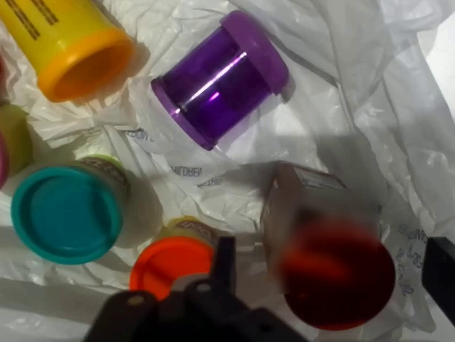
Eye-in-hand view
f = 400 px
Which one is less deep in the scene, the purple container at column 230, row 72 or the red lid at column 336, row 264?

the red lid

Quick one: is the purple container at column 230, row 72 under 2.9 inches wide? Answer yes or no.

yes

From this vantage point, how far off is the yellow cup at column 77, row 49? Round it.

7 inches

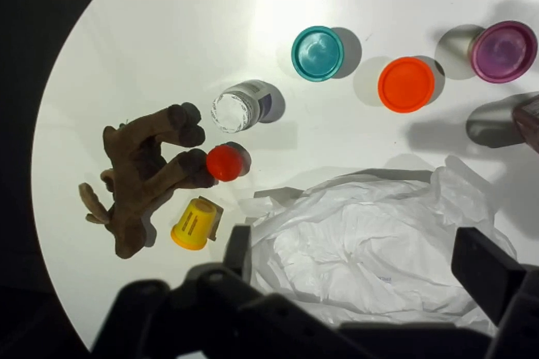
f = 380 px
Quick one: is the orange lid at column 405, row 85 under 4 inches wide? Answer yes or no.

yes

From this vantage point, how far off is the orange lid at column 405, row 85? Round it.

14 inches

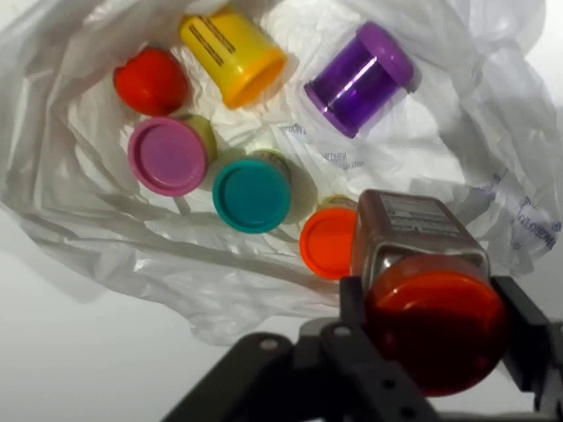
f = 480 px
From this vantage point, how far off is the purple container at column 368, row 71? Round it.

11 inches

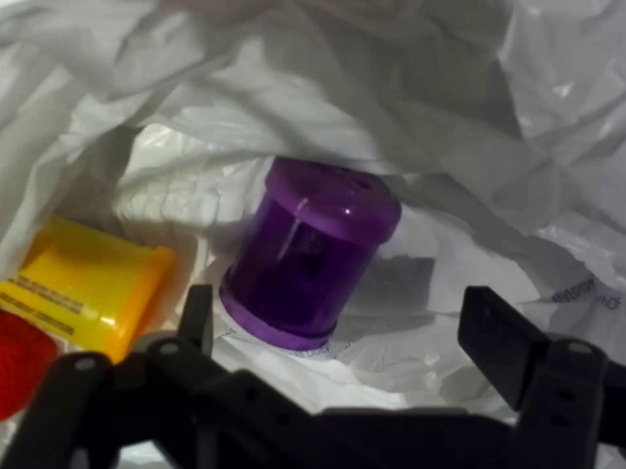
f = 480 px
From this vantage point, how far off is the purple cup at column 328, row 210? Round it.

6 inches

